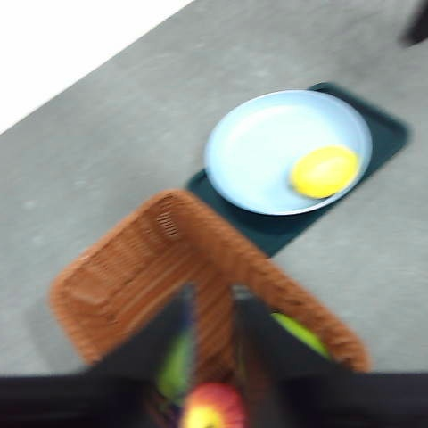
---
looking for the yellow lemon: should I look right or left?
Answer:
right
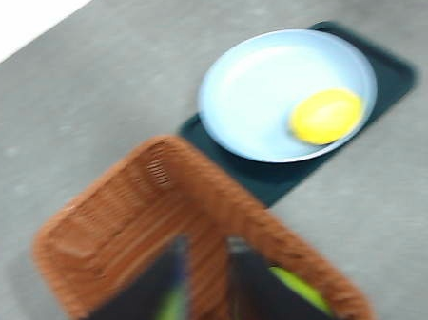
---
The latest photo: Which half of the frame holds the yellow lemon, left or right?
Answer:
right
